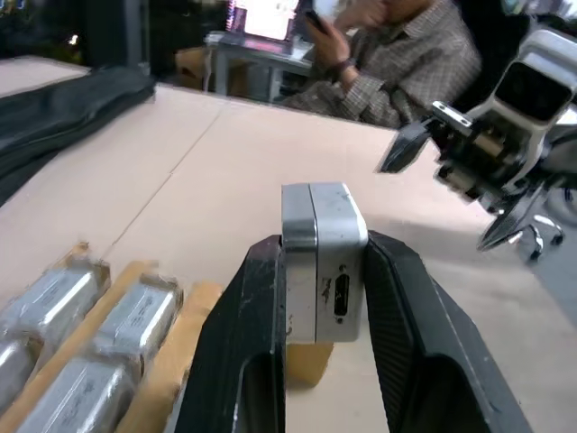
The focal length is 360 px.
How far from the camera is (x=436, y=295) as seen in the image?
2.62 inches

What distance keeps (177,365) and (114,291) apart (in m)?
0.059

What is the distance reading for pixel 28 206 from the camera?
0.294 meters

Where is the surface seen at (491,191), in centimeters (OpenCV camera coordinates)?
(14.5, -2.0, 25.7)

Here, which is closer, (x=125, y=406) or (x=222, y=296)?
(x=222, y=296)

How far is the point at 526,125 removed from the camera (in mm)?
225

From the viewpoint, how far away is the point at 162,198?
13.48 inches

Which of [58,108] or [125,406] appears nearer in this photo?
[125,406]

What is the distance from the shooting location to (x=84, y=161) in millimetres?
373

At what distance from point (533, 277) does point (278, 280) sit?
1.206ft

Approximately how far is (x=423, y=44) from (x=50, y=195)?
2.817ft

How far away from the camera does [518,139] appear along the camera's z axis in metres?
0.231

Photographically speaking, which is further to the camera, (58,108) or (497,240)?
(58,108)

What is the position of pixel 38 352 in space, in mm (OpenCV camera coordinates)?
(-109, 58, 152)

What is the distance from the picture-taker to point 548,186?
240mm

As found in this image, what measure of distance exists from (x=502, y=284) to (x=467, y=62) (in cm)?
68.9

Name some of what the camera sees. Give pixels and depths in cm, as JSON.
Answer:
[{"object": "checked shirt", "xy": [406, 62], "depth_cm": 87.3}]

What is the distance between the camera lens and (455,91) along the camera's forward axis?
2.775ft
